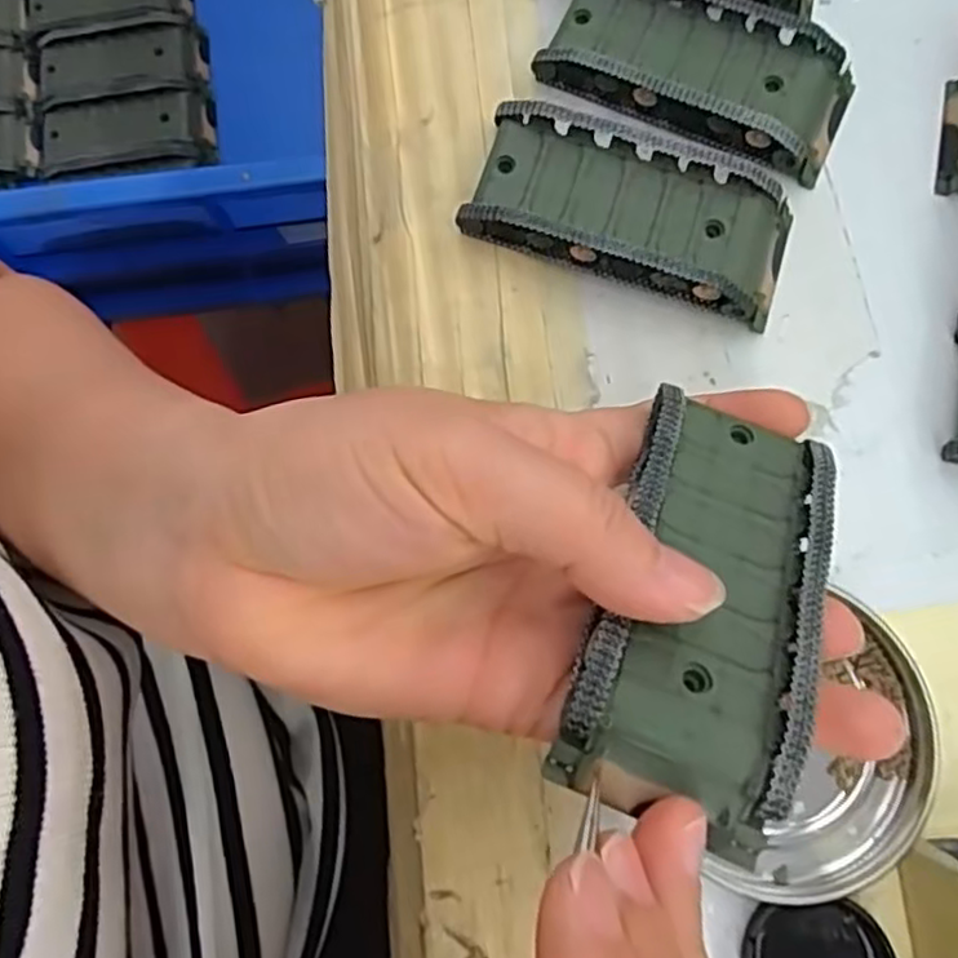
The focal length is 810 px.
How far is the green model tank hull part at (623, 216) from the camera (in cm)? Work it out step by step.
Opposite edges: (487, 159), (784, 256)
Actual size ≈ 9.6 cm
Apparent size = √((784 - 487)² + (256 - 159)²) = 312 px
Depth = focal length · actual size / apparent size = 810 · 9.6 / 312 = 24.9 cm
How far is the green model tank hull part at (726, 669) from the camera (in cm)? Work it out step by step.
Opposite edges: (830, 449), (713, 841)
Actual size ≈ 8.8 cm
Apparent size = √((830 - 713)² + (841 - 449)²) = 409 px
Depth = focal length · actual size / apparent size = 810 · 8.8 / 409 = 17.4 cm
